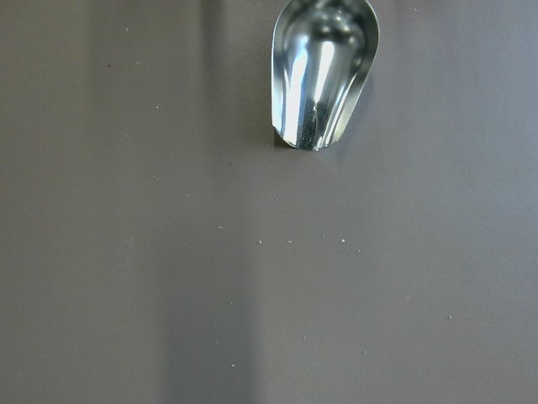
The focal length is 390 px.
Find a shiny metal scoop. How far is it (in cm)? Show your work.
Position in the image: (325, 39)
Opposite edges: (272, 73), (366, 75)
Apparent span = √((366 - 272)² + (75 - 73)²) = 94 px
Physical span ≈ 8.7 cm
Distance = focal length · physical span / apparent span = 390 · 8.7 / 94 = 36.1 cm
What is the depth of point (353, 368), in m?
0.36
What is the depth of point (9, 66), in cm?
41.6
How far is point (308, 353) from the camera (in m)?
0.37
